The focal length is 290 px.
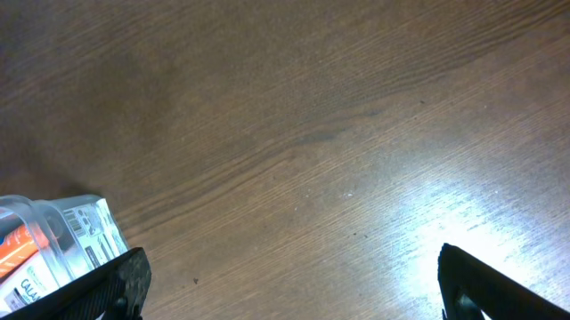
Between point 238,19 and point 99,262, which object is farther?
point 238,19

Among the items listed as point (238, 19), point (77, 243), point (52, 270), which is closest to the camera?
point (52, 270)

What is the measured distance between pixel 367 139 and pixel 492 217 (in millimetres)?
154

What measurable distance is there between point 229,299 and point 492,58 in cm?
36.0

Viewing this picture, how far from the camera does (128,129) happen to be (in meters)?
0.281

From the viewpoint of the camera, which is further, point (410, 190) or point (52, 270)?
point (410, 190)

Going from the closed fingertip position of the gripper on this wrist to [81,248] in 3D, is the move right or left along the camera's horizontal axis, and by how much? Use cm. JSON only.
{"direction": "left", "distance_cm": 15.0}

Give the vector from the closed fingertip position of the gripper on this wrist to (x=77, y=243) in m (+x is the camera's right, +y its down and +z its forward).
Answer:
(-0.152, 0.028, 0.118)

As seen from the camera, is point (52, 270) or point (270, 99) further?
point (270, 99)

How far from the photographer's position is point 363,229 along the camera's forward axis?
290 mm

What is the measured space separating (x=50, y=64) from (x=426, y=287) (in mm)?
434

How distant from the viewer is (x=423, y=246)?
0.958 ft

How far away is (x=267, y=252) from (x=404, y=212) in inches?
5.66

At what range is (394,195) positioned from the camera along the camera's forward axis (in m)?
0.290

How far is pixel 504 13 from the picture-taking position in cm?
29.0

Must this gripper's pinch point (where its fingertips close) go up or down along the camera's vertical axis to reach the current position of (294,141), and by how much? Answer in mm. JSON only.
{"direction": "up", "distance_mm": 52}

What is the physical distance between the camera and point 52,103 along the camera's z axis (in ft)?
0.913

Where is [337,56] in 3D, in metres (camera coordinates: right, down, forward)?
(0.055, -0.102, 0.286)

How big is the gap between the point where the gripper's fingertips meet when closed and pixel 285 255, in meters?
0.202

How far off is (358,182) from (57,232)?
9.84 inches

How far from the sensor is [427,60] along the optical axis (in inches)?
11.35

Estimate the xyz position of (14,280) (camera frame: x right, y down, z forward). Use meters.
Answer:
(-0.233, 0.106, 0.250)

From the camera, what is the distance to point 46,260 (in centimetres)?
18.5

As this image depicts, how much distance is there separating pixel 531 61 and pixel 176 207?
0.386 m

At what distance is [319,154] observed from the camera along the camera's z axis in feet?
0.941

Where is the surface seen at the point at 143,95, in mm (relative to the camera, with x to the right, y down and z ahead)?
(-135, -62, 281)

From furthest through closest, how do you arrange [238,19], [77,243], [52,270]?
[238,19], [77,243], [52,270]
